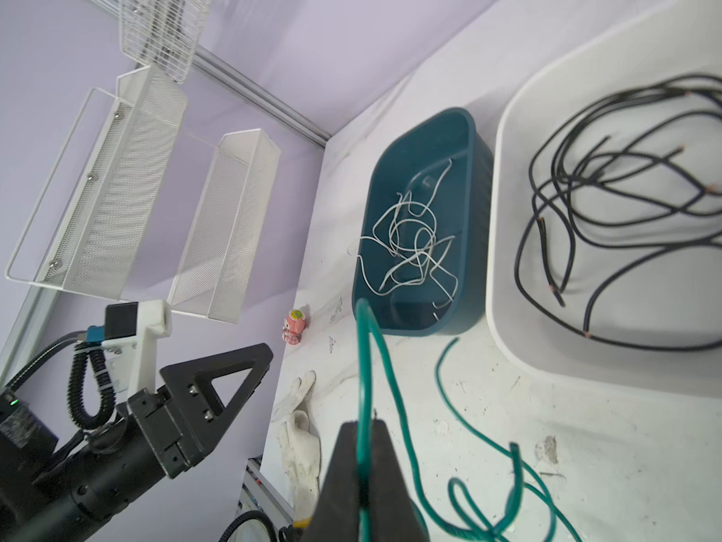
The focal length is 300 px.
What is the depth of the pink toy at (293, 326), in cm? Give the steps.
Real size ≈ 6.3 cm
Edge pixels: (286, 342), (300, 311)
Size in pixels = √((300 - 286)² + (342 - 311)²) = 34 px
Depth = focal length · real size / size in pixels = 300 · 6.3 / 34 = 55.6 cm
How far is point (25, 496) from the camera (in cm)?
19.9
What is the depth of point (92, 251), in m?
0.395
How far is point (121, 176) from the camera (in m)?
0.428
